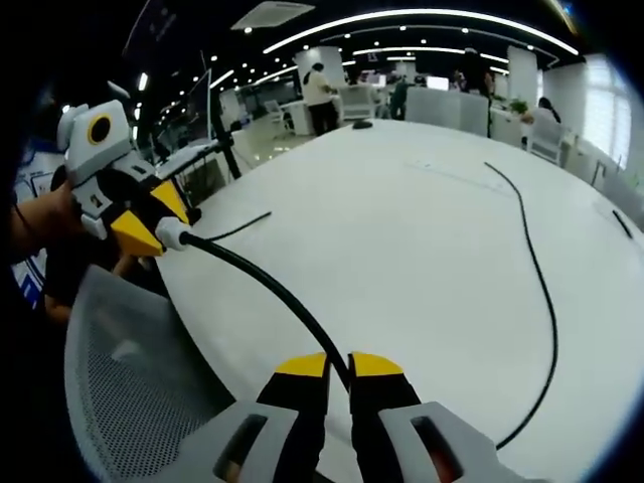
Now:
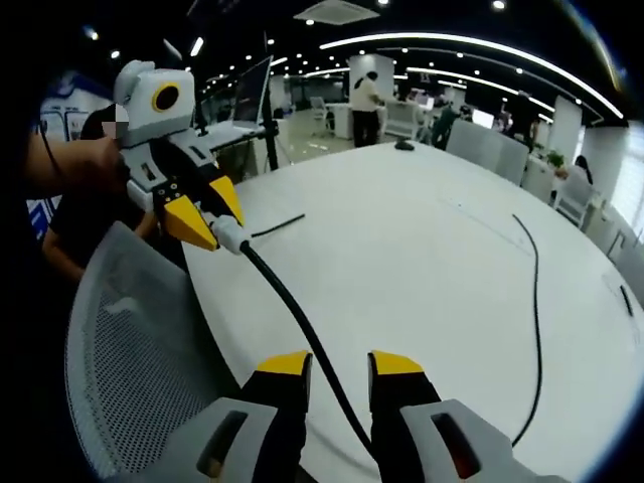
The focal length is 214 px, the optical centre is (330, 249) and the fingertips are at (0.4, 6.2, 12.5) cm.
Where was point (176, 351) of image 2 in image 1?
[170, 379]
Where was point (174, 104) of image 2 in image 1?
[108, 132]
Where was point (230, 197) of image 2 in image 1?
[172, 200]
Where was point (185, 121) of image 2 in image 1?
[123, 145]
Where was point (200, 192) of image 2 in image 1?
[144, 204]
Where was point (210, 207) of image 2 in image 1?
[154, 215]
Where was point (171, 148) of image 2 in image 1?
[115, 173]
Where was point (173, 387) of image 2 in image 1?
[171, 415]
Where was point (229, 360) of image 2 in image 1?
[223, 376]
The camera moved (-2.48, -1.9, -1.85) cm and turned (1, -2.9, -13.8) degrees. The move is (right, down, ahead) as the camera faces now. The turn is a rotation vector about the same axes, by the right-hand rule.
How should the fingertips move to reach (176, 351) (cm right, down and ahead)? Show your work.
In image 1: (170, 379)
Lens distortion: too large to triangulate
Estimated depth ~ 19.2 cm
Right of the camera ~ -19.2 cm
Down from the camera ~ 12.7 cm
From the fingertips = (right, down, depth) - fingertips = (-19.2, 12.7, 19.2) - (0.4, 6.2, 12.5) = (-19.6, 6.5, 6.7) cm
Between the fingers? no
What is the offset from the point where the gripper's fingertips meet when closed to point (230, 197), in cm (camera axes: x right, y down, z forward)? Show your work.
In image 1: (172, 200)
Lens distortion: too large to triangulate
Estimated depth ~ 15.1 cm
Right of the camera ~ -7.8 cm
Down from the camera ~ -4.1 cm
From the fingertips = (right, down, depth) - fingertips = (-7.8, -4.1, 15.1) - (0.4, 6.2, 12.5) = (-8.2, -10.3, 2.6) cm
Between the fingers? no
